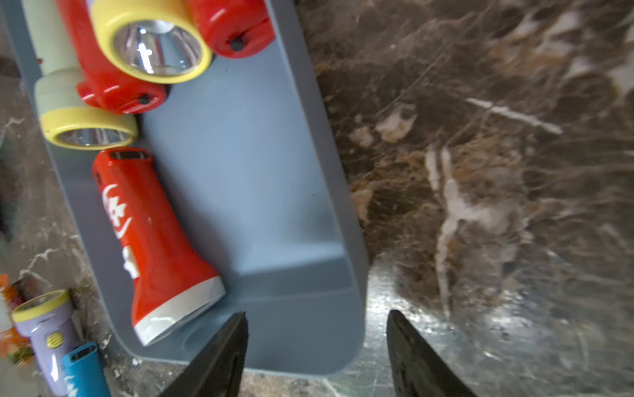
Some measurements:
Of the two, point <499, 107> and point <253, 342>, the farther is point <253, 342>.
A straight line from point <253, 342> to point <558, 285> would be 13.1 cm long.
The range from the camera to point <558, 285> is 8.2 cm.
